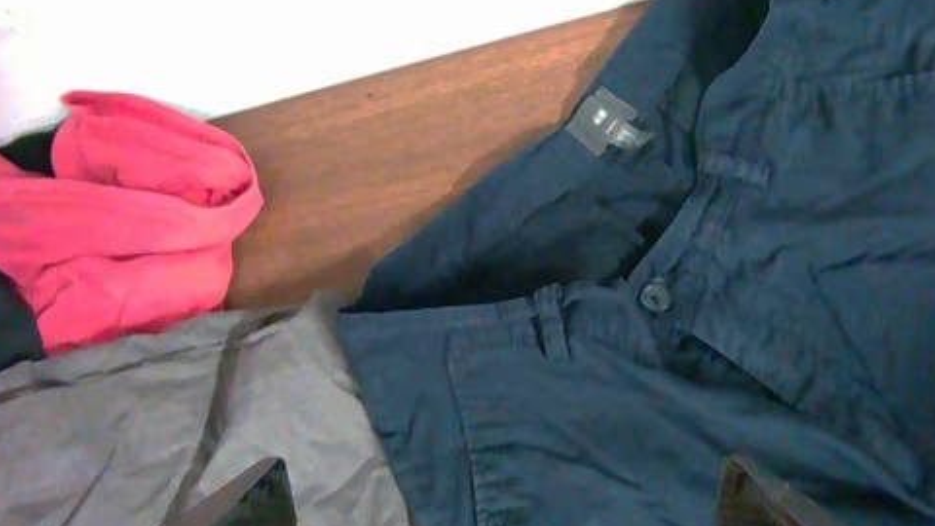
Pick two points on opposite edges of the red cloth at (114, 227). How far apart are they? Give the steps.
Physical span ≈ 15.5 cm
Edge pixels: (64, 95), (154, 330)
Span in the image = √((154 - 64)² + (330 - 95)²) = 252 px
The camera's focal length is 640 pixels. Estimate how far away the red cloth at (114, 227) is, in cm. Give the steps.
Distance from the camera = focal length × physical span / span in the image = 640 × 15.5 / 252 = 39.4 cm
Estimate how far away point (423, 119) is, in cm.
42.3
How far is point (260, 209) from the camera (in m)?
0.419
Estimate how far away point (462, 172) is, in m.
0.411
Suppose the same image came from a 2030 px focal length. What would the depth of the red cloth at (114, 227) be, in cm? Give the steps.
Distance from the camera = focal length × physical span / span in the image = 2030 × 15.5 / 252 = 124.9 cm
